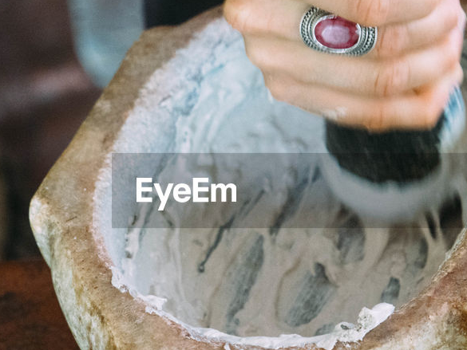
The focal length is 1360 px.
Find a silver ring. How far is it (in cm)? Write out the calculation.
Pixel: (338, 28)
Endpoints: (301, 24), (374, 44)
Span in the image = sqrt((374 - 301)^2 + (44 - 24)^2) = 76 px
Real span ≈ 2.7 cm
Depth = focal length * real span / span in the image = 1360 * 2.7 / 76 = 48.3 cm
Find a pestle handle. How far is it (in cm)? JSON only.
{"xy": [385, 143], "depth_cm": 51.1}
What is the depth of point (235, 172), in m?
0.561
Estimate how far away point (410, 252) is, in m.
0.529
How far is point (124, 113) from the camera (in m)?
0.511
